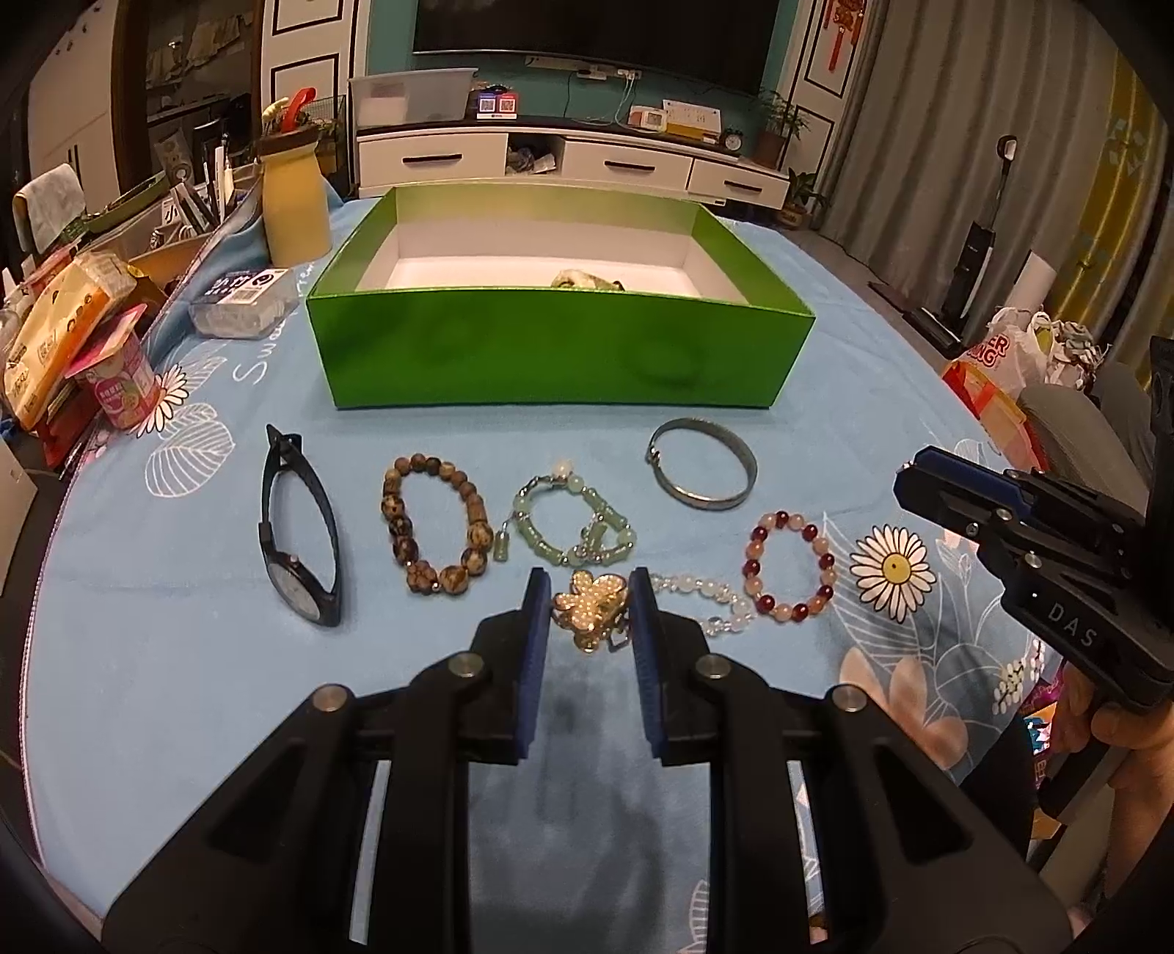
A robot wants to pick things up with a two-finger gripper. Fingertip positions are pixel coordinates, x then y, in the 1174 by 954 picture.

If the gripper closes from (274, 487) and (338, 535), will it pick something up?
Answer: No

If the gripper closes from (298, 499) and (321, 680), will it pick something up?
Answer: Yes

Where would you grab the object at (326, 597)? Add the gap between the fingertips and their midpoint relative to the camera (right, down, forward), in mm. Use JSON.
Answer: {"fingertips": [[252, 528], [357, 500]], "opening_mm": 55, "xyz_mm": [-129, 22, 174]}

